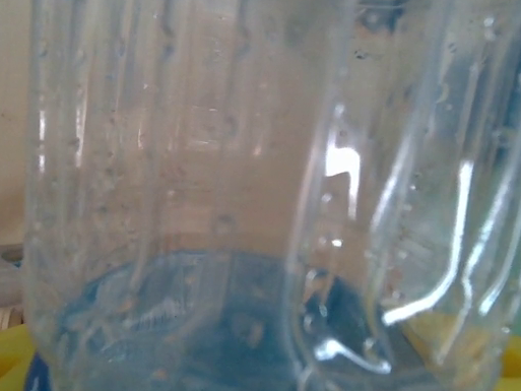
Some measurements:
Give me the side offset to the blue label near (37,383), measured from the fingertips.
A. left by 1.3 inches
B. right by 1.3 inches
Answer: A. left by 1.3 inches
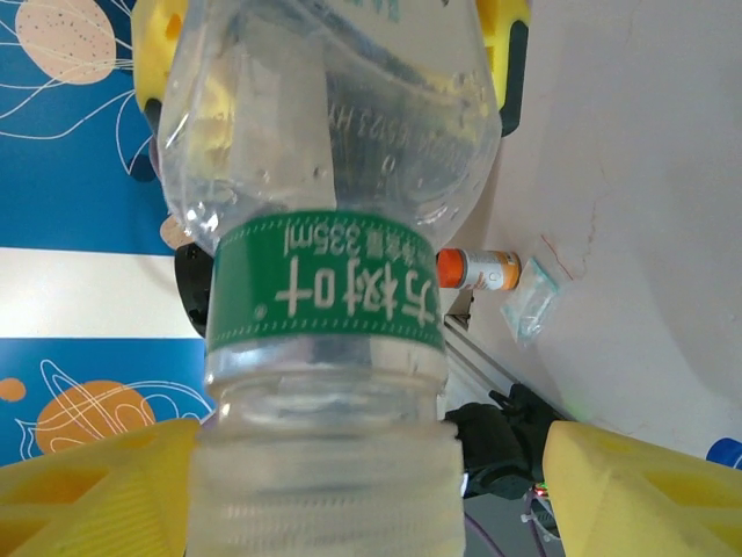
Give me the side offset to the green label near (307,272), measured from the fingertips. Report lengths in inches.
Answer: Left by 0.4 inches
